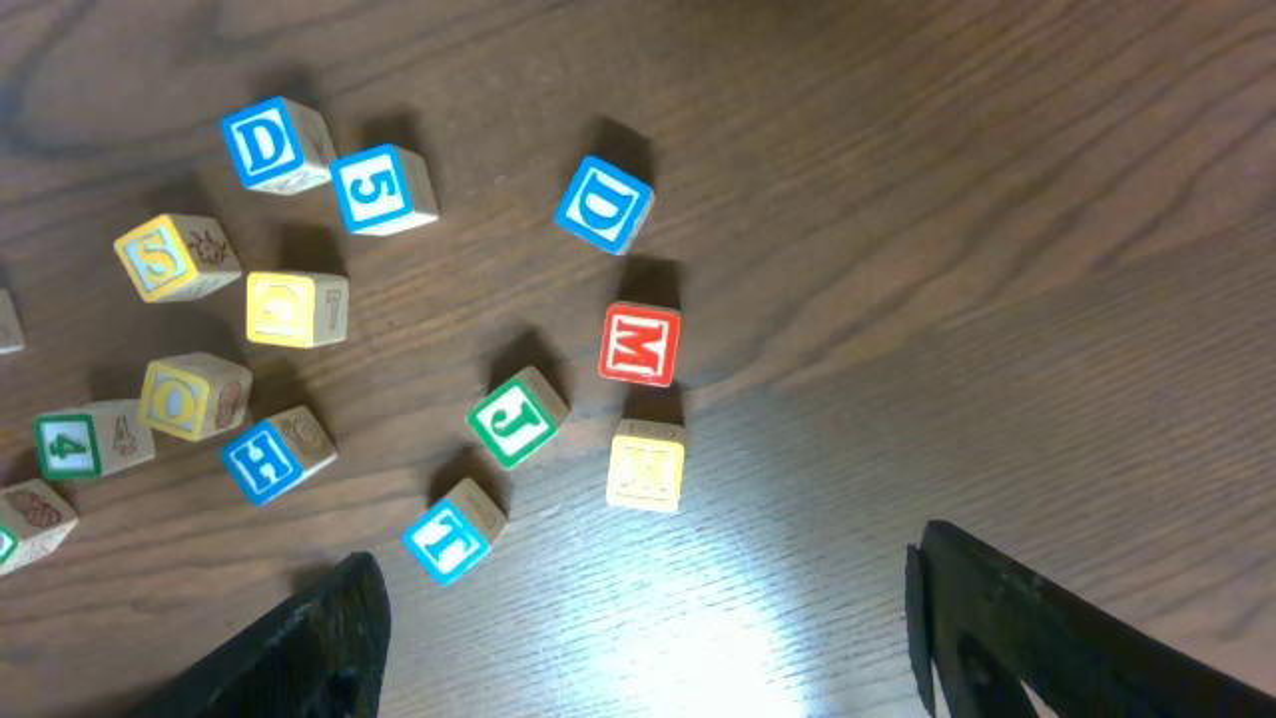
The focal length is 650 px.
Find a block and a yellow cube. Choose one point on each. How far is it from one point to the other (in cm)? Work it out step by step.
Block: at (449, 539), depth ≈ 28.3 cm
Yellow cube: at (300, 302), depth ≈ 27.5 cm
Offset in the image plane ≈ 12.0 cm
Depth offset = 28.3 - 27.5 = 0.8 cm
Straight-line distance = sqrt(offset in the image plane^2 + depth offset^2) = sqrt(12.0^2 + 0.8^2) = 12.0 cm
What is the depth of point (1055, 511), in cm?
29.0
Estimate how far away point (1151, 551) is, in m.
0.289
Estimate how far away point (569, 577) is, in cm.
31.4
